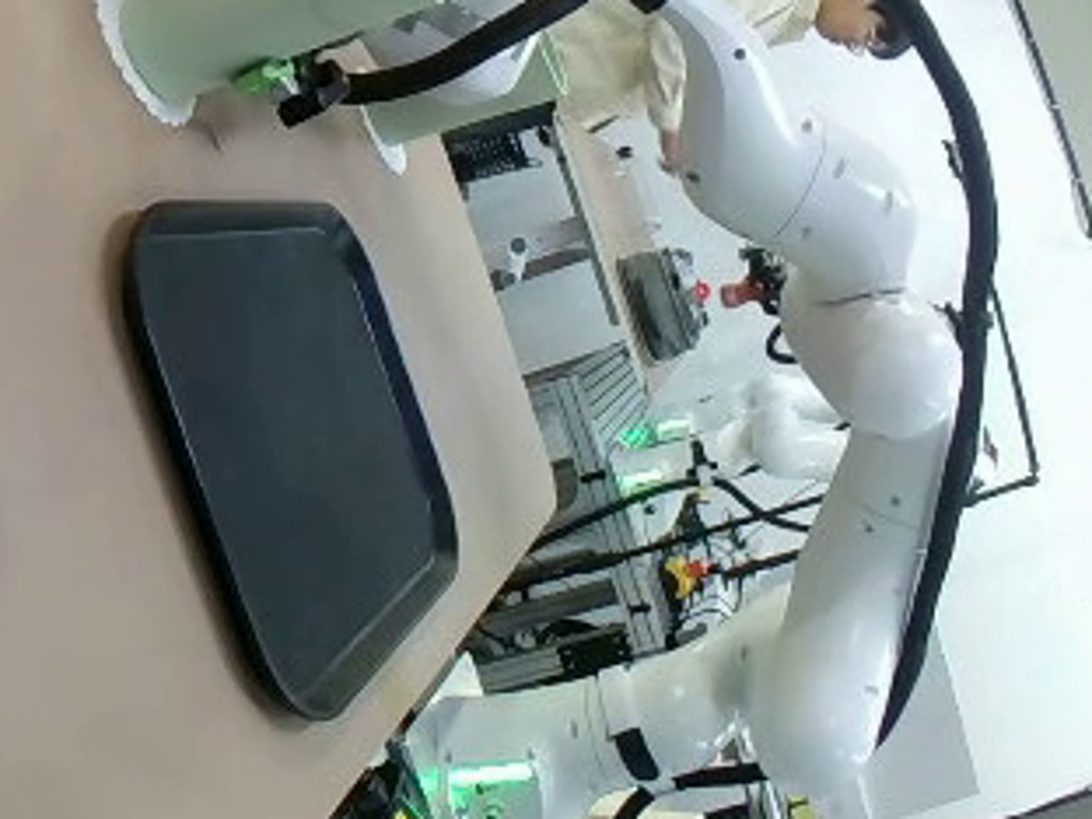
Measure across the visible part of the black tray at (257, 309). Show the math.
True size ≈ 28.0 cm
Edges: (217, 204), (378, 667)
Apparent size = √((378 − 217)² + (667 − 204)²) = 490 px
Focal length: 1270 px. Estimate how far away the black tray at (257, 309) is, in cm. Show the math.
Distance from the camera = focal length × true size ÷ apparent size = 1270 × 28.0 ÷ 490 = 72.6 cm
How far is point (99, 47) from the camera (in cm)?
65.0
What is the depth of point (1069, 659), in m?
3.363
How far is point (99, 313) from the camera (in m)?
0.555
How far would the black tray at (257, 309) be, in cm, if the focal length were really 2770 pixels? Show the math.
Distance from the camera = focal length × true size ÷ apparent size = 2770 × 28.0 ÷ 490 = 158.3 cm
